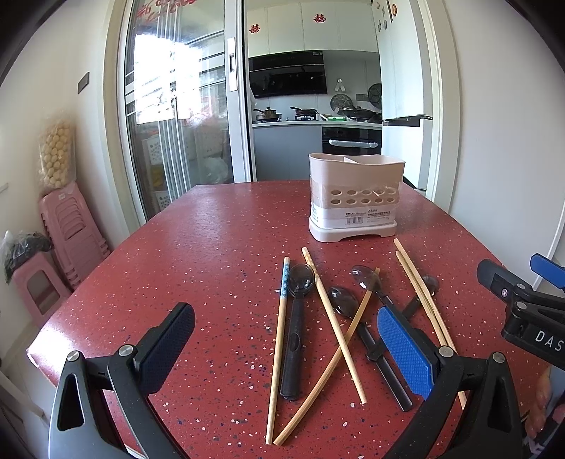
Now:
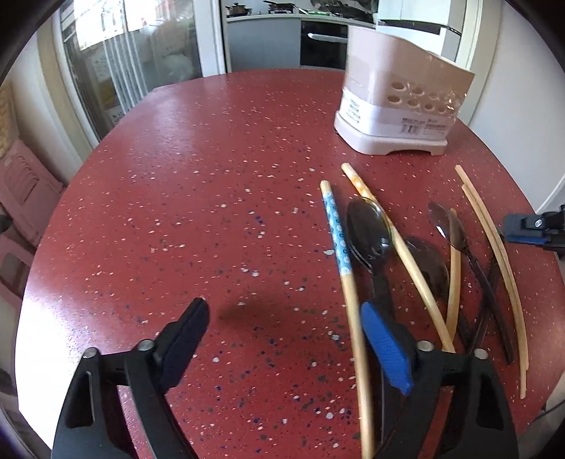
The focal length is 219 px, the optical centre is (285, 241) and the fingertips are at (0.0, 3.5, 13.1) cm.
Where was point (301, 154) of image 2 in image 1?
[280, 243]
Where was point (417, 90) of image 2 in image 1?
[351, 192]
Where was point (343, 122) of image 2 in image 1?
[311, 222]
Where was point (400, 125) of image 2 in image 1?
[345, 219]
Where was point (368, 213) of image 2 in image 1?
[303, 271]
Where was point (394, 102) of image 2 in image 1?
[336, 204]
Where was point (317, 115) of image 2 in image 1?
[301, 219]
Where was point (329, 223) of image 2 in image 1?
[282, 277]
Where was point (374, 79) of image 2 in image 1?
[321, 191]
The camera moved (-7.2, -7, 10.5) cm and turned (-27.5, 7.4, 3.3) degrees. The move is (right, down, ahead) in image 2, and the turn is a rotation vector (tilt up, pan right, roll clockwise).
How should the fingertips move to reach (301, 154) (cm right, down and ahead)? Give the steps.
Same point in image 1: (280, 243)
Lens distortion: small
Without the rotation = (280, 243) rotated by (27.5, -7.4, -3.3) degrees = (245, 130)
Disparity in x = 245 - 301 = -56 px
Pixels from centre = 245 - 285 = -40 px
Depth = (focal length * move right - pixels from centre * move ahead) / disparity = (219 * (-7.2) - (-40) * 10.5) / (-56) = (-1576.8 - (-420)) / (-56) = -1156.8 / (-56) = 20.7 cm
Right of the camera ≈ 1.6 cm
Down from the camera ≈ -8.8 cm
Offset = (right, down, depth) - fingertips = (1.6, -8.8, 20.7) - (0.0, 3.5, 13.1) = (1.6, -12.3, 7.6) cm
Is that point where the fingertips would close? no
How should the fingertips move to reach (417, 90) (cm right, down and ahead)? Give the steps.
Same point in image 1: (351, 192)
Lens distortion: too large to triangulate
Depth by eye ≈ 14.0 cm
Right of the camera ≈ 12.4 cm
Down from the camera ≈ -14.2 cm
Offset = (right, down, depth) - fingertips = (12.4, -14.2, 14.0) - (0.0, 3.5, 13.1) = (12.4, -17.7, 0.9) cm
Is that point where the fingertips would close? no
